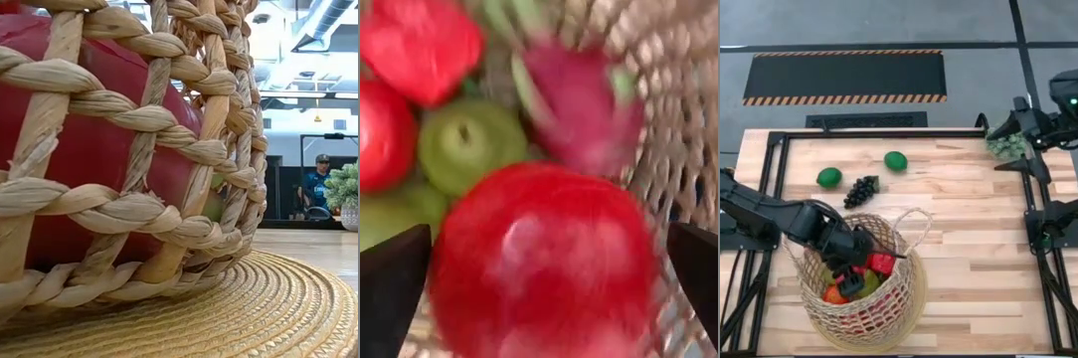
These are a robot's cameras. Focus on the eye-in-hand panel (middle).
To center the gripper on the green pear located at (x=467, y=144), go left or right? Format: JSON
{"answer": "left"}
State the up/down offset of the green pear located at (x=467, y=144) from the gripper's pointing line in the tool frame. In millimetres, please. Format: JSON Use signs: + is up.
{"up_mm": 10}
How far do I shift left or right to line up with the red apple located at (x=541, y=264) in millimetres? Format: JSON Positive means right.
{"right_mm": -4}
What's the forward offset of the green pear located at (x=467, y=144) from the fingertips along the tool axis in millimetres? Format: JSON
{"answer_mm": 95}
